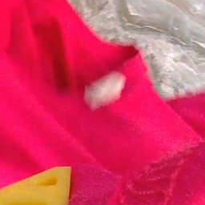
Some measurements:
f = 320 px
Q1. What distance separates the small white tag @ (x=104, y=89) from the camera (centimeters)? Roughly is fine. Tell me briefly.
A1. About 29cm.

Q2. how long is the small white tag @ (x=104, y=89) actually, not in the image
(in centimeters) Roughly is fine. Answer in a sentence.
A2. That's around 4cm.

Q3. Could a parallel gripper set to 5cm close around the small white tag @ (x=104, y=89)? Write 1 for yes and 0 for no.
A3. 1

